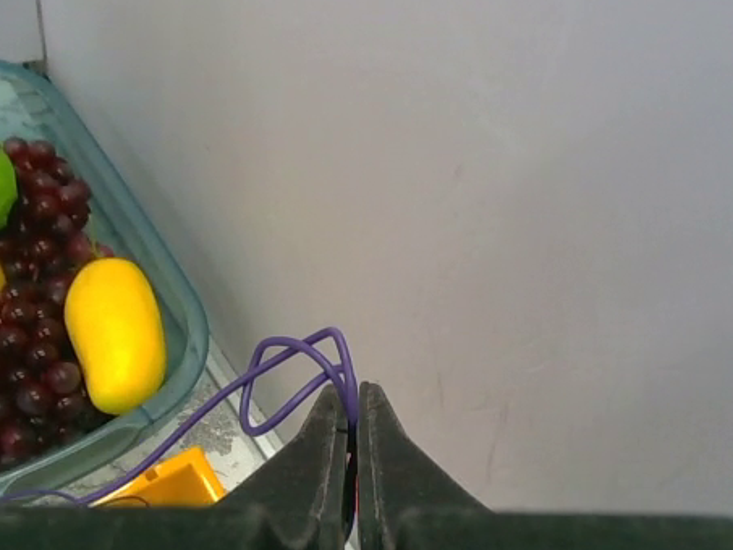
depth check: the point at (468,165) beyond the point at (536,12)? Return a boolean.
True
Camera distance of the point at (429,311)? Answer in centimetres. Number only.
33.4
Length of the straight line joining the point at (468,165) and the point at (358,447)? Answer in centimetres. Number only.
20.0
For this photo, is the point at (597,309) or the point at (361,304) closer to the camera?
point at (597,309)
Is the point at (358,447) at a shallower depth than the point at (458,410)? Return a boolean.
True
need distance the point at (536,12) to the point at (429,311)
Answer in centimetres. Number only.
15.4
